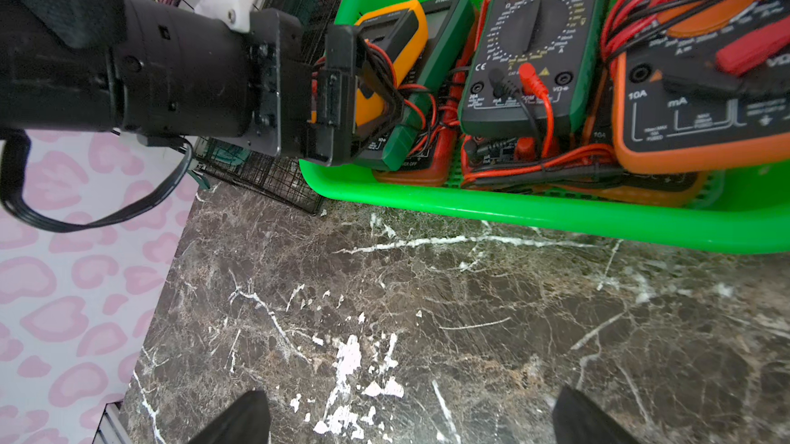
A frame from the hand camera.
As seen in the photo, from the yellow multimeter seen at (393, 26) the gripper is off to the right.
Horizontal move in the image needed to bring the green multimeter seen at (448, 12) to the green basket seen at (756, 214): right.
Pushing the green basket seen at (756, 214) to the green multimeter seen at (448, 12) moves it, in depth from the camera, farther
For it to be horizontally centred in the picture, the black multimeter seen at (547, 10) would have to travel to the left.
